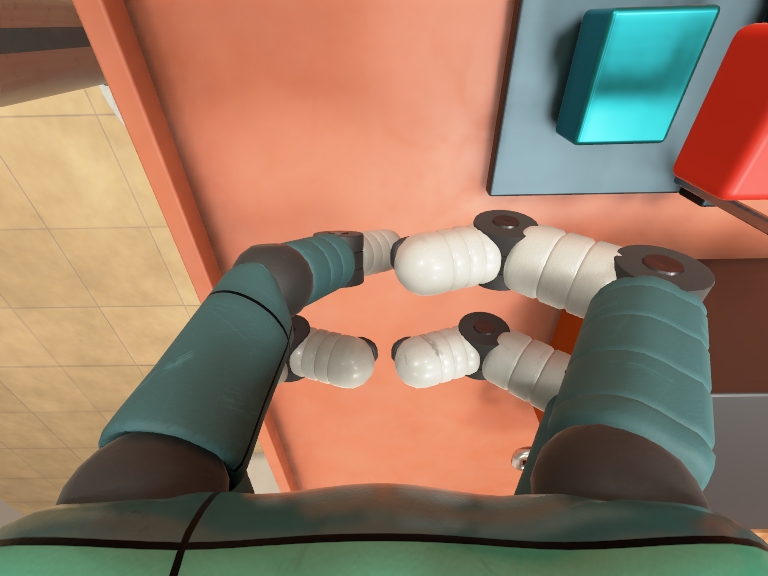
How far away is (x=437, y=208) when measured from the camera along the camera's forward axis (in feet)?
0.858

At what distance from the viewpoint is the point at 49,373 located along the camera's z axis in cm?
162.3

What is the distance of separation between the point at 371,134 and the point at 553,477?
226 millimetres

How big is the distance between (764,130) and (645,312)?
0.101 metres

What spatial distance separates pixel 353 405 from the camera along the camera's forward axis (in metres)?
0.405

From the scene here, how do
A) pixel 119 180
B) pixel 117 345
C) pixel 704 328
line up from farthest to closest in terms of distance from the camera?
pixel 117 345 → pixel 119 180 → pixel 704 328

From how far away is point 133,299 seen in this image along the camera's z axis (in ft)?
4.474

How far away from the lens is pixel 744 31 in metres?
0.114

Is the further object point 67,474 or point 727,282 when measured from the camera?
point 67,474

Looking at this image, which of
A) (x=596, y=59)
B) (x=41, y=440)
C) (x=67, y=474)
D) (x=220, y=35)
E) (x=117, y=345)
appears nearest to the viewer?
(x=596, y=59)

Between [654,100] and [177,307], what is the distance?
60.61 inches

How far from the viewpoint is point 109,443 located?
4.6cm

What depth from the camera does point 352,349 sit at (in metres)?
0.108

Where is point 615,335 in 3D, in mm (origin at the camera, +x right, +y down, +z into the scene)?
(38, 8, 58)

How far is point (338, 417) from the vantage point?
1.376 feet

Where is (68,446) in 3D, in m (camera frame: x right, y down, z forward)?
(-1.767, 0.888, 1.996)

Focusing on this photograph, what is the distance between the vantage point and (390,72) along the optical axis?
0.210 metres

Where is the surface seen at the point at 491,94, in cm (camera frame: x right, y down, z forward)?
(6.5, -11.8, 21.7)

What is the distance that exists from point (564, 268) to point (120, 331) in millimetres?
1793

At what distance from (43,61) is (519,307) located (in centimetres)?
56.6

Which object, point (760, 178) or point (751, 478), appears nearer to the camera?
point (760, 178)

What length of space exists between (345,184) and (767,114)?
203 mm

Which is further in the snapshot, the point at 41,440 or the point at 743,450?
the point at 41,440
